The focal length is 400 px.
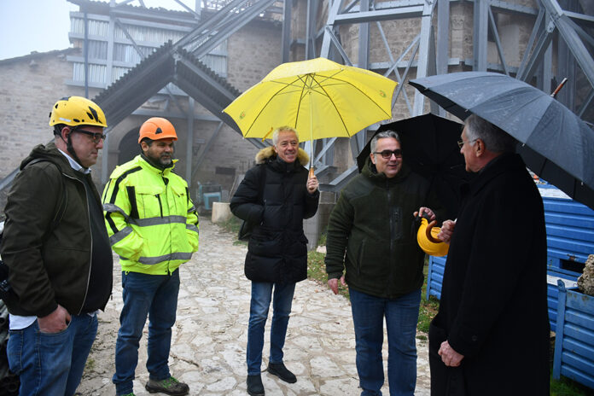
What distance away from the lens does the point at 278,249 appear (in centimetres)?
319

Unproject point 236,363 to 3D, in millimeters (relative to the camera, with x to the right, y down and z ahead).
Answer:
(-564, 1549, 3793)

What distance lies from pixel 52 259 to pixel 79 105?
801 millimetres

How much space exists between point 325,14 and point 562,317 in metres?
10.4

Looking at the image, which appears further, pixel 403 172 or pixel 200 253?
pixel 200 253

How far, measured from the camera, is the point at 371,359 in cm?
276

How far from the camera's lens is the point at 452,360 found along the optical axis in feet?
5.88

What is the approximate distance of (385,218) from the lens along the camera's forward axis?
8.94 ft

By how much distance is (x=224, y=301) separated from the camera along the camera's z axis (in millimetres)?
5641

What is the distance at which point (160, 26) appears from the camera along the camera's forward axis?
16.0 meters

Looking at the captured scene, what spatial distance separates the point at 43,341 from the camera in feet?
6.25

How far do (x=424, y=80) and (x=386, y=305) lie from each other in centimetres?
153

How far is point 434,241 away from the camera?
7.79 feet

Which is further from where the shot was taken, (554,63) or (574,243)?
(554,63)

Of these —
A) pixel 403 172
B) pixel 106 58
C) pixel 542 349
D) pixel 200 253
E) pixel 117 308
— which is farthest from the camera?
pixel 106 58

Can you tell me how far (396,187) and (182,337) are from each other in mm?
2944

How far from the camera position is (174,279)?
3.07 meters

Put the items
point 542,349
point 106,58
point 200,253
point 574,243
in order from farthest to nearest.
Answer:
1. point 106,58
2. point 200,253
3. point 574,243
4. point 542,349

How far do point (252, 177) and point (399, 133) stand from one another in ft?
4.02

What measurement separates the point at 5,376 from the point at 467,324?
8.88 ft

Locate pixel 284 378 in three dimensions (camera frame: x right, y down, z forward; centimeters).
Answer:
(-11, 153, 343)

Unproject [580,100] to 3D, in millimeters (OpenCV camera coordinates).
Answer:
(6585, -2268, 9383)

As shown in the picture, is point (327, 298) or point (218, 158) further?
point (218, 158)
